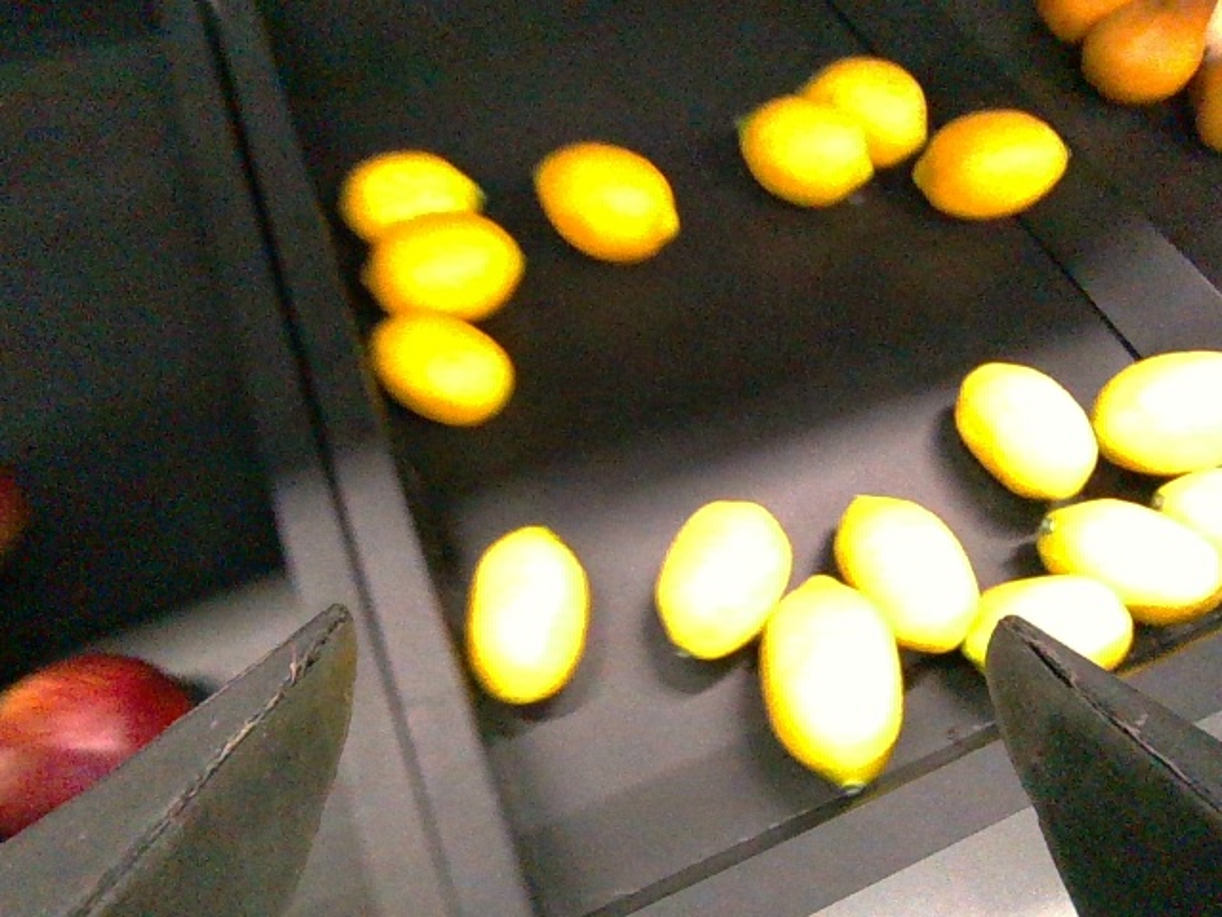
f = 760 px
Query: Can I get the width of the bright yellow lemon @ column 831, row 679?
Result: Around 5.9 cm across.
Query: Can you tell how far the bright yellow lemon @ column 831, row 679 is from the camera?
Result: Its depth is about 30.5 cm.
